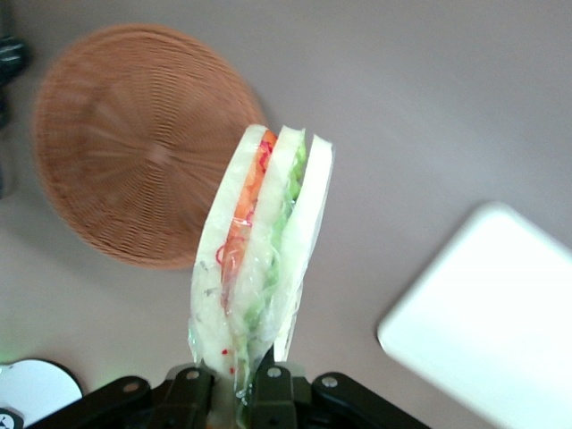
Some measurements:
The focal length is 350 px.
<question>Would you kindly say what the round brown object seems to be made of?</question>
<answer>It seems to be made of woven wicker or rattan.</answer>
<question>What's the z-distance of the surface at (492, 163) from the camera? In m, please.</question>
<answer>0.447 metres</answer>
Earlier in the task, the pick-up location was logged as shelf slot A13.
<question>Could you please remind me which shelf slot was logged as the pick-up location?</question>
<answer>Shelf slot A13.</answer>
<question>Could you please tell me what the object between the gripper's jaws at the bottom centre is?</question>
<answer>It is a wrapped sandwich with triangular slices of white bread.</answer>
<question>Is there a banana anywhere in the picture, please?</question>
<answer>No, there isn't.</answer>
<question>Which is closer: the tray at (492, 327), the sandwich at (264, 258)?</question>
<answer>the sandwich</answer>
